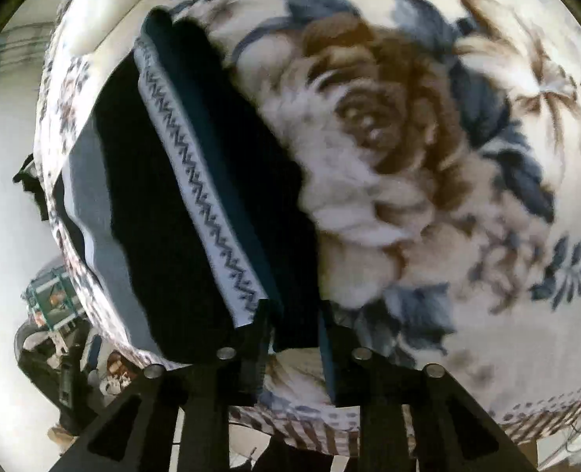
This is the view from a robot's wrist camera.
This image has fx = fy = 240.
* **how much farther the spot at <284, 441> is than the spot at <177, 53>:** 140 mm
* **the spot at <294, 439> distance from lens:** 237 mm
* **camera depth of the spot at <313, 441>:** 223 mm
